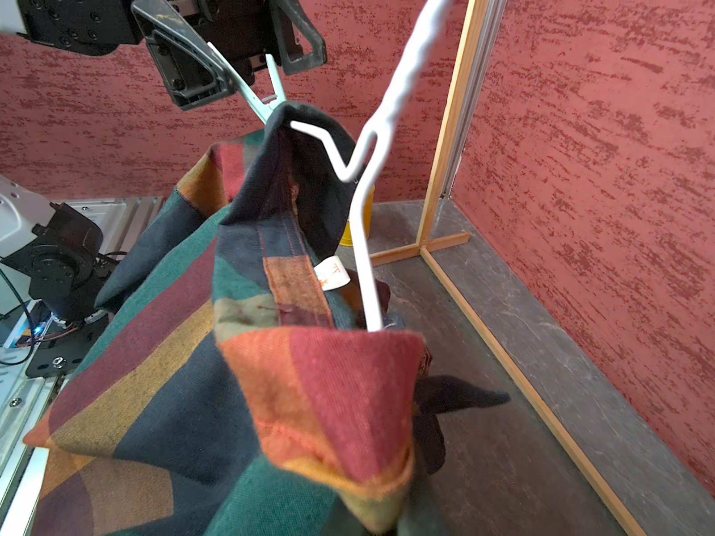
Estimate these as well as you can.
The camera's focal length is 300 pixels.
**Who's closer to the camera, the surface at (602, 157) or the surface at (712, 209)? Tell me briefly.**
That's the surface at (712, 209).

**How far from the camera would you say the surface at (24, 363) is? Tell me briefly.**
I'd say 419 millimetres.

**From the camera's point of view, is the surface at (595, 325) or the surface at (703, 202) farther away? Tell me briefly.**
Farther: the surface at (595, 325)

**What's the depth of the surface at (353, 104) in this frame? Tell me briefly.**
Somewhere near 690 millimetres.

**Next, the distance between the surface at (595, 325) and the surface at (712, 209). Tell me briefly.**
About 228 millimetres.

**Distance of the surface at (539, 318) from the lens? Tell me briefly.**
Roughly 553 millimetres from the viewpoint.

